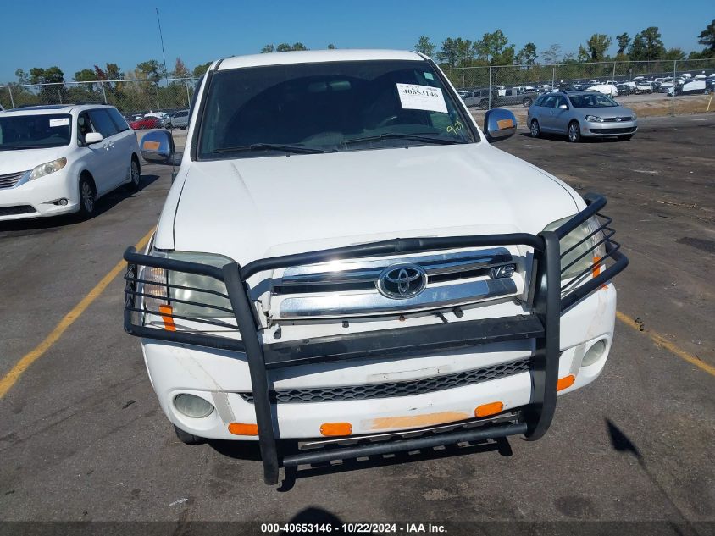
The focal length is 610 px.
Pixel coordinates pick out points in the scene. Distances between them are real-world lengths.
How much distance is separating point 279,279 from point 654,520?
1.93 meters

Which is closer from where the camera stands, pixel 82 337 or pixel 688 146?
pixel 82 337

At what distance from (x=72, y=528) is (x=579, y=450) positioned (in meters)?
2.48

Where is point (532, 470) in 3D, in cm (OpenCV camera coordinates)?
(87, 100, 301)

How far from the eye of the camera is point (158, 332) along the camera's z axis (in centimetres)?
241

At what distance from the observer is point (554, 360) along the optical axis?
2.45 m

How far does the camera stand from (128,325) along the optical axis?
248cm

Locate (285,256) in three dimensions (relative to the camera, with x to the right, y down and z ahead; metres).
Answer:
(-0.27, -0.04, 2.28)

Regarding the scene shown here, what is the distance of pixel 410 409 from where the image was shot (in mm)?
2476

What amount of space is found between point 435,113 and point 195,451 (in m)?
2.67

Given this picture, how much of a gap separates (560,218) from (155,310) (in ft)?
6.02

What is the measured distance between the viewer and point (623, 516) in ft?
8.76

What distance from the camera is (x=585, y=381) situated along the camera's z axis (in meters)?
2.86

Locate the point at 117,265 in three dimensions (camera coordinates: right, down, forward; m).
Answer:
(-2.79, -0.03, 7.04)

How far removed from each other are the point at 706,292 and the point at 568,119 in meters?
14.9

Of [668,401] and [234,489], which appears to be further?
[668,401]

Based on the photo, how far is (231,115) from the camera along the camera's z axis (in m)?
4.00

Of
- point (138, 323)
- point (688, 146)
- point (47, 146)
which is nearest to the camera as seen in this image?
point (138, 323)

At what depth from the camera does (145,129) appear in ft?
101

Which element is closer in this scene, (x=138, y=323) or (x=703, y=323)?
(x=138, y=323)

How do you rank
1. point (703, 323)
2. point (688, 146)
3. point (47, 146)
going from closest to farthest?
point (703, 323), point (47, 146), point (688, 146)

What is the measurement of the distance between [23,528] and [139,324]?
112cm

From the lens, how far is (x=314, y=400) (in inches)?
97.0
